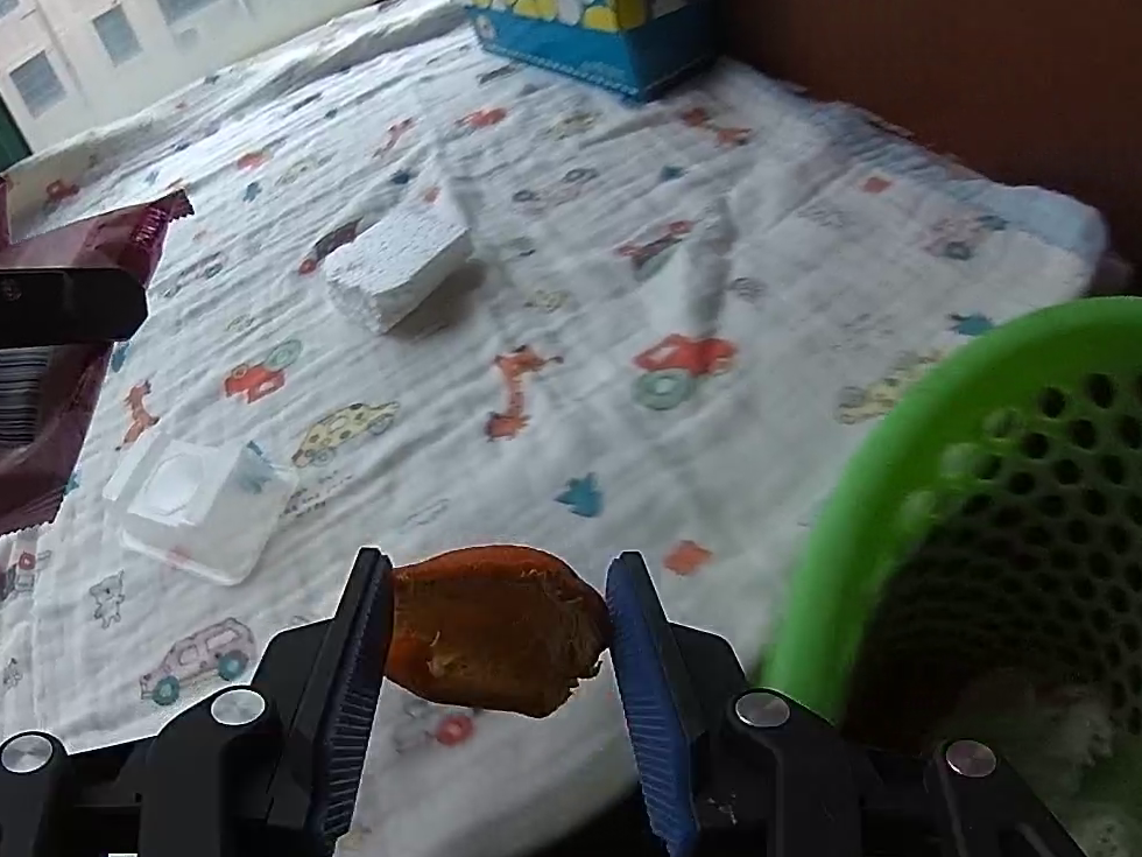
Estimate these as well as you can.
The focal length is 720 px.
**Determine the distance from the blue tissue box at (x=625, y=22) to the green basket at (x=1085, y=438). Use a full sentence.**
Taking depth into account, the blue tissue box at (x=625, y=22) and the green basket at (x=1085, y=438) are 34.0 centimetres apart.

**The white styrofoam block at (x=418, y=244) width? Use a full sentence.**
From the image, the width of the white styrofoam block at (x=418, y=244) is estimated at 7.6 centimetres.

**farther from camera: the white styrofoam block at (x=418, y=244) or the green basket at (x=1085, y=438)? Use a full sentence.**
Of the white styrofoam block at (x=418, y=244) and the green basket at (x=1085, y=438), the one with the larger depth is the white styrofoam block.

